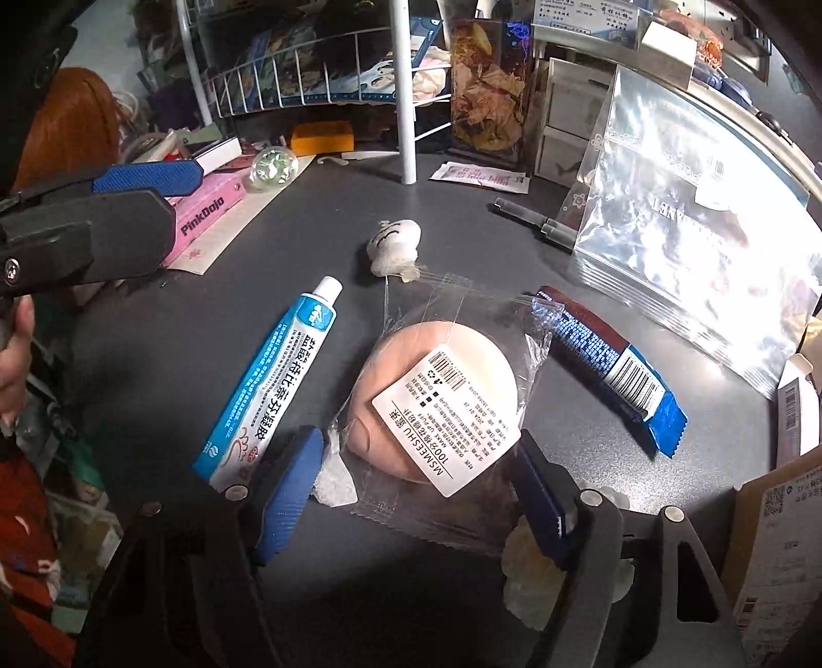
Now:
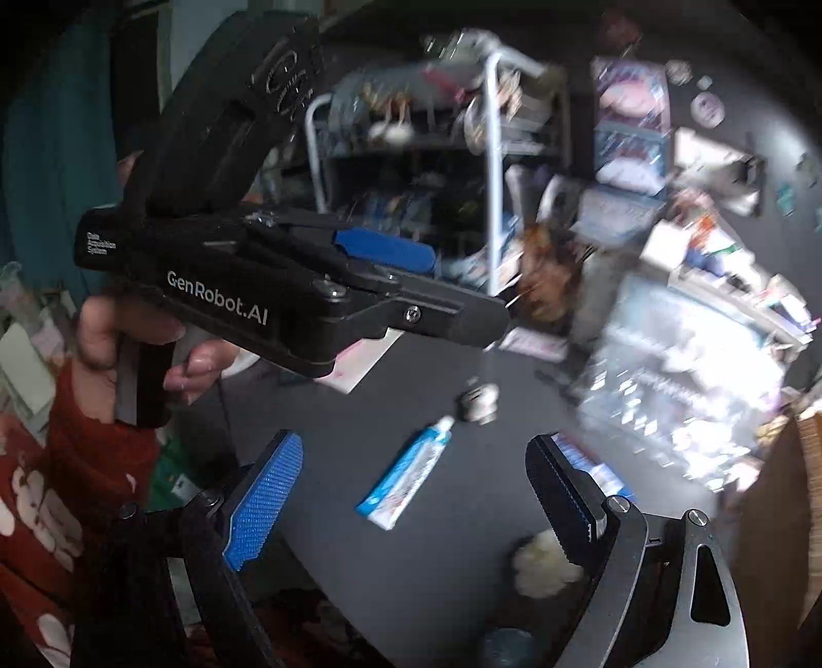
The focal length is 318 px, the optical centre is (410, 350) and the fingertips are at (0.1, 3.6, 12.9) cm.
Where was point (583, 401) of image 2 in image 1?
[576, 241]
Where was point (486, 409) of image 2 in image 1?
[403, 254]
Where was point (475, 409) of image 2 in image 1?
[385, 256]
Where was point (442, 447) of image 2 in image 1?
[322, 335]
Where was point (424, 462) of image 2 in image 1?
[290, 366]
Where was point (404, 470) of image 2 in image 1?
[256, 386]
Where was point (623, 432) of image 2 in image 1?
[646, 292]
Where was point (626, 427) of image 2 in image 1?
[649, 282]
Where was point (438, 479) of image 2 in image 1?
[313, 392]
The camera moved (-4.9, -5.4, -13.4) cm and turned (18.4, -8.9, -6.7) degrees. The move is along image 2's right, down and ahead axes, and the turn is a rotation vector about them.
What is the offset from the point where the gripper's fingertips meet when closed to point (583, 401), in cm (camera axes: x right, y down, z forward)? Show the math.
Same point in image 1: (576, 241)
Lens distortion: too large to triangulate
Depth ≈ 29.4 cm
Right of the camera ≈ 18.1 cm
Down from the camera ≈ 5.3 cm
Offset = (right, down, depth) − fingertips = (18.1, 5.3, 29.4) − (0.1, 3.6, 12.9) = (18.0, 1.7, 16.5) cm
Would the fingertips close on that exact spot? no
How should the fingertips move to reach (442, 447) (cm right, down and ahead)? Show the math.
Same point in image 1: (322, 335)
Lens distortion: small
Without the rotation = (322, 335) rotated by (-18.4, 8.9, 6.7) degrees = (368, 431)
Shift in x = 368 − 442 = -74 px
Pixels from centre = 368 − 410 = -42 px
Depth = (focal length × move right − pixels from centre × move ahead) / shift = (318 × (-4.9) − (-42) × (-13.4)) / (-74) = (-1558.2 − 562.8) / (-74) = -2121 / (-74) = 28.7 cm
Right of the camera ≈ 3.0 cm
Down from the camera ≈ 9.0 cm
Offset = (right, down, depth) − fingertips = (3.0, 9.0, 28.7) − (0.1, 3.6, 12.9) = (2.9, 5.4, 15.8) cm
Would the fingertips close on that exact spot? no
